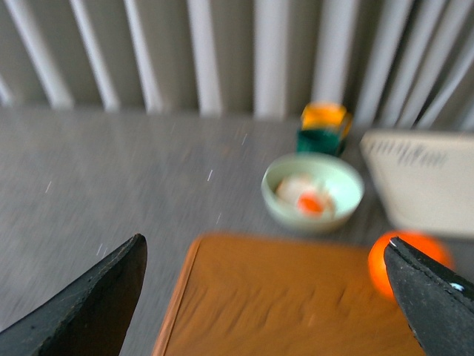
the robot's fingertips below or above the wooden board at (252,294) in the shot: above
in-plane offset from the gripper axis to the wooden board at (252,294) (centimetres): right by 1, down by 19
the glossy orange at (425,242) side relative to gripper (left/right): right
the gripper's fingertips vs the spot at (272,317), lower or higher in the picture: higher
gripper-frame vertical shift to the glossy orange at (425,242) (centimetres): down by 13
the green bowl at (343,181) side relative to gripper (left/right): right
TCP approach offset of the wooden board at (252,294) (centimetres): 13
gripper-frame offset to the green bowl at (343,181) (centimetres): right by 14, down by 14, forward by 28
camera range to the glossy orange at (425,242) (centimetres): 29
